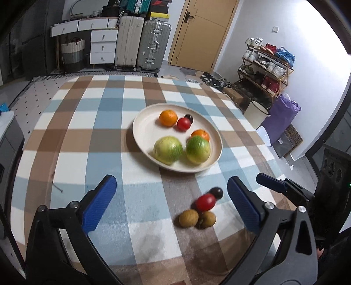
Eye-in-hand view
Could you estimate how far the dark fruit at (x=217, y=193) is from the camera in cm? Roughly is fine. Digits only.
21

Checking: how far is the cream plate at (x=140, y=131) from my camera right now in cm? Roughly is fine. Digits only.
27

So how much further back is the shoe rack at (x=268, y=63) than the loose red tomato at (x=205, y=203), then in cm? Roughly is fine. Digits only.
87

What is the depth value of the purple bag at (x=283, y=116) in cm? Roughly is fine. Digits only.
99

Looking at this photo, what's the depth of the dark plum at (x=189, y=117) in cm? Roughly is fine. Digits only.
33

quick check: the white bin at (x=255, y=110) or point (x=188, y=216) closer to cam?
point (x=188, y=216)

Using depth, how far is the white bin at (x=255, y=110) from the dark plum at (x=189, y=117) in cm? Roughly is fine. Digits only.
113

